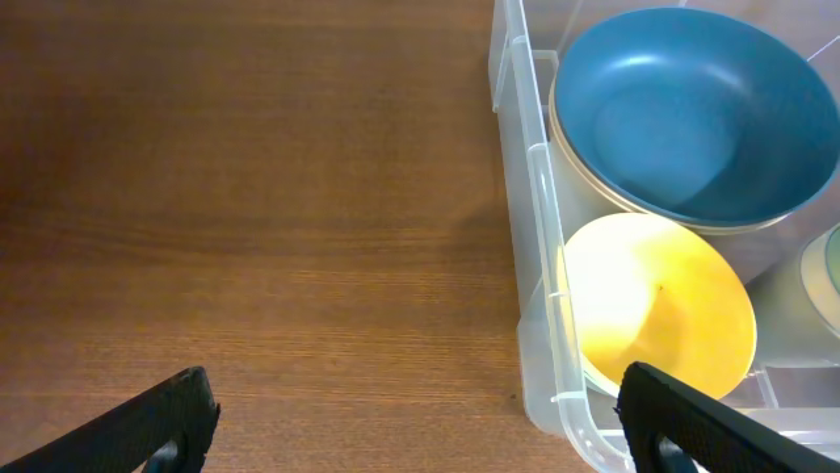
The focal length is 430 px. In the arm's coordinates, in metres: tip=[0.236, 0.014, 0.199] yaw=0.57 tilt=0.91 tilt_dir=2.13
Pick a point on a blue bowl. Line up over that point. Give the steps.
Blue bowl: pixel (698, 118)
Spot straight below the gripper: (412, 427)
Gap right in the image ≈ 0.243 m
Gap up in the image ≈ 0.244 m
Image right, in the arm's axes = (cos(yaw), sin(yaw)) = (cos(0.57), sin(0.57)) = (0.842, 0.540)
Image up, in the arm's axes = (-sin(yaw), cos(yaw)) = (-0.540, 0.842)
Move = gap right * image right + gap up * image up = 0.243 * (0.842, 0.540) + 0.244 * (-0.540, 0.842) = (0.073, 0.337) m
Target = tip + move = (0.236, 0.014) + (0.073, 0.337) = (0.309, 0.351) m
Length of the move = sqrt(0.073^2 + 0.337^2) = 0.345 m
Already lined up (within 0.02 m)? 0.345 >= 0.02, so no
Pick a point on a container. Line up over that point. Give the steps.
Container: pixel (789, 398)
Spot straight below the gripper: (412, 427)
Gap right in the image ≈ 0.269 m
Gap up in the image ≈ 0.021 m
Image right, in the arm's axes = (cos(yaw), sin(yaw)) = (cos(0.57), sin(0.57)) = (0.842, 0.540)
Image up, in the arm's axes = (-sin(yaw), cos(yaw)) = (-0.540, 0.842)
Move = gap right * image right + gap up * image up = 0.269 * (0.842, 0.540) + 0.021 * (-0.540, 0.842) = (0.215, 0.163) m
Target = tip + move = (0.236, 0.014) + (0.215, 0.163) = (0.451, 0.177) m
Length of the move = sqrt(0.215^2 + 0.163^2) = 0.270 m
Already lined up (within 0.02 m)? 0.270 >= 0.02, so no
